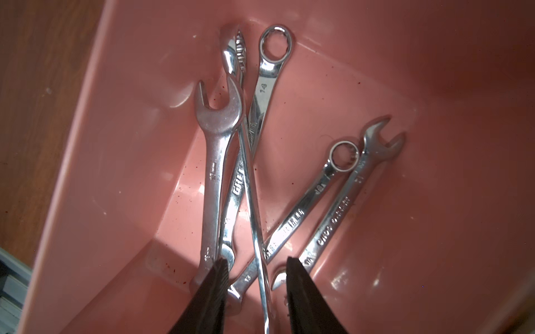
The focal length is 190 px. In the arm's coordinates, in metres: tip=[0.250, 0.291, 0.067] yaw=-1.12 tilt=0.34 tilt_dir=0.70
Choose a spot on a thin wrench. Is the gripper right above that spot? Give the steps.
Thin wrench: pixel (252, 202)
Going straight down, the gripper lands at: (268, 224)
Offset right in the picture ~ -0.012 m
Offset up in the picture ~ 0.018 m
Picture right, in the arm's axes = (cos(yaw), sin(yaw)) = (cos(-1.12), sin(-1.12)) = (0.436, -0.900)
Picture up, in the arm's axes = (-sin(yaw), cos(yaw)) = (0.900, 0.436)
Move = offset right * picture right + offset up * picture up = -0.012 * (0.436, -0.900) + 0.018 * (0.900, 0.436) = (0.011, 0.019) m
Target = tip + move = (0.250, 0.291) + (0.011, 0.019) = (0.261, 0.310) m
Length of the move = sqrt(0.011**2 + 0.019**2) = 0.022 m
Lined up (within 0.02 m)? 0.022 >= 0.02, so no
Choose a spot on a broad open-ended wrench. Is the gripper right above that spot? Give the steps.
Broad open-ended wrench: pixel (214, 173)
Going straight down, the gripper lands at: (268, 224)
Offset right in the picture ~ -0.038 m
Offset up in the picture ~ 0.039 m
Picture right, in the arm's axes = (cos(yaw), sin(yaw)) = (cos(-1.12), sin(-1.12)) = (0.436, -0.900)
Picture up, in the arm's axes = (-sin(yaw), cos(yaw)) = (0.900, 0.436)
Move = offset right * picture right + offset up * picture up = -0.038 * (0.436, -0.900) + 0.039 * (0.900, 0.436) = (0.019, 0.051) m
Target = tip + move = (0.250, 0.291) + (0.019, 0.051) = (0.269, 0.342) m
Length of the move = sqrt(0.019**2 + 0.051**2) = 0.054 m
Lined up (within 0.02 m)? 0.054 >= 0.02, so no
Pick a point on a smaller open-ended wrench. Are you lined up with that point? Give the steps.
Smaller open-ended wrench: pixel (342, 208)
Going straight down, the gripper lands at: (268, 224)
Offset right in the picture ~ 0.054 m
Offset up in the picture ~ 0.015 m
Picture right, in the arm's axes = (cos(yaw), sin(yaw)) = (cos(-1.12), sin(-1.12)) = (0.436, -0.900)
Picture up, in the arm's axes = (-sin(yaw), cos(yaw)) = (0.900, 0.436)
Move = offset right * picture right + offset up * picture up = 0.054 * (0.436, -0.900) + 0.015 * (0.900, 0.436) = (0.037, -0.042) m
Target = tip + move = (0.250, 0.291) + (0.037, -0.042) = (0.287, 0.249) m
Length of the move = sqrt(0.037**2 + (-0.042)**2) = 0.056 m
Lined up (within 0.02 m)? 0.056 >= 0.02, so no
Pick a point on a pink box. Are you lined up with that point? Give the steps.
Pink box: pixel (101, 173)
Going straight down, the gripper lands at: (268, 224)
Offset right in the picture ~ -0.073 m
Offset up in the picture ~ 0.047 m
Picture right, in the arm's axes = (cos(yaw), sin(yaw)) = (cos(-1.12), sin(-1.12)) = (0.436, -0.900)
Picture up, in the arm's axes = (-sin(yaw), cos(yaw)) = (0.900, 0.436)
Move = offset right * picture right + offset up * picture up = -0.073 * (0.436, -0.900) + 0.047 * (0.900, 0.436) = (0.010, 0.086) m
Target = tip + move = (0.250, 0.291) + (0.010, 0.086) = (0.260, 0.377) m
Length of the move = sqrt(0.010**2 + 0.086**2) = 0.087 m
Lined up (within 0.02 m)? 0.087 >= 0.02, so no
